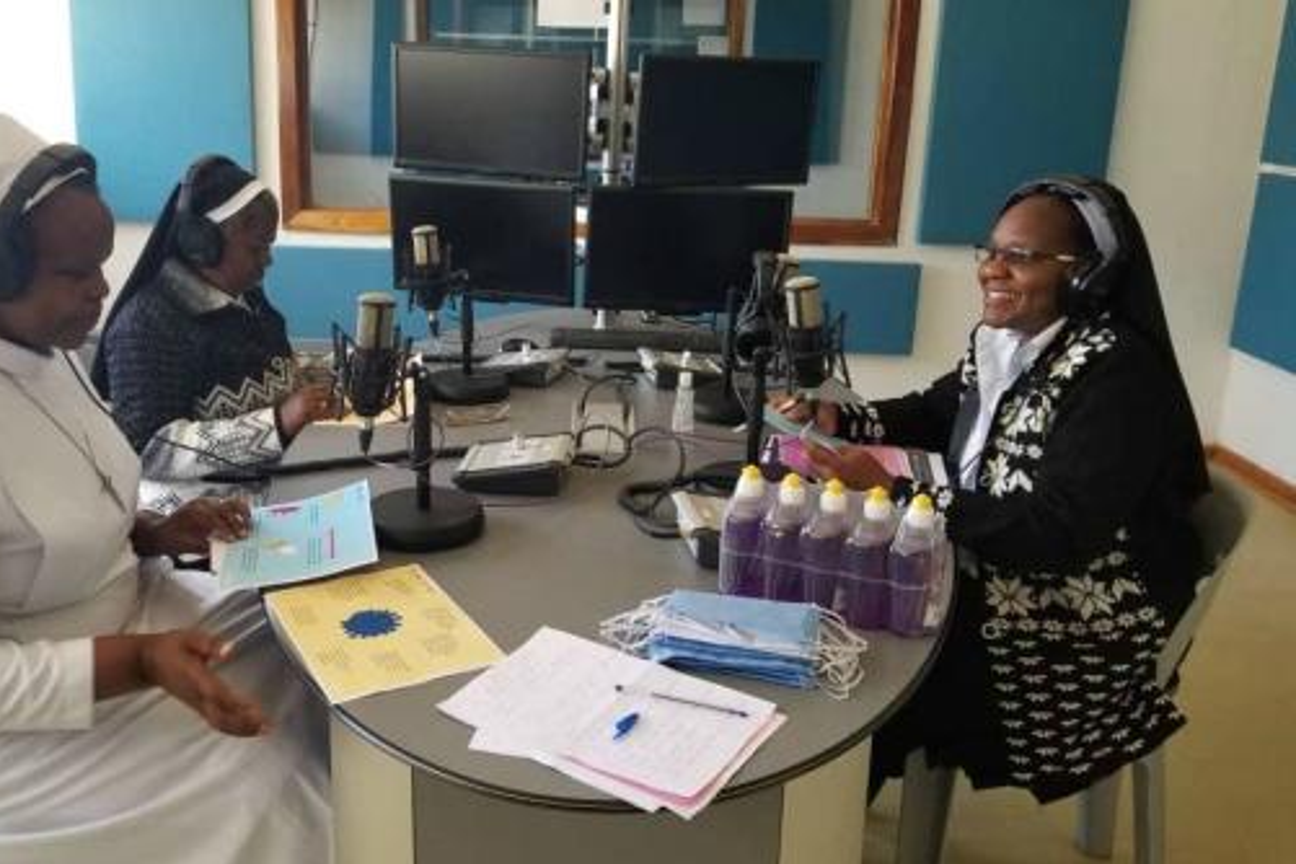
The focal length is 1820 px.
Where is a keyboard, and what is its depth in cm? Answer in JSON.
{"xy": [635, 340], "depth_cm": 373.9}
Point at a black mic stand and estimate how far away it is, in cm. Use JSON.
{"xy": [425, 500], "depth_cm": 247.0}
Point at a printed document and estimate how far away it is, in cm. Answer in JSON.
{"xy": [378, 632], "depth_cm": 214.5}
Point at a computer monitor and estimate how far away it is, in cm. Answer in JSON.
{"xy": [679, 244], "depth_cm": 352.5}
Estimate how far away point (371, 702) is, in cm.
200.5
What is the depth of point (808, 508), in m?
2.22
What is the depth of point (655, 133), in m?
3.65
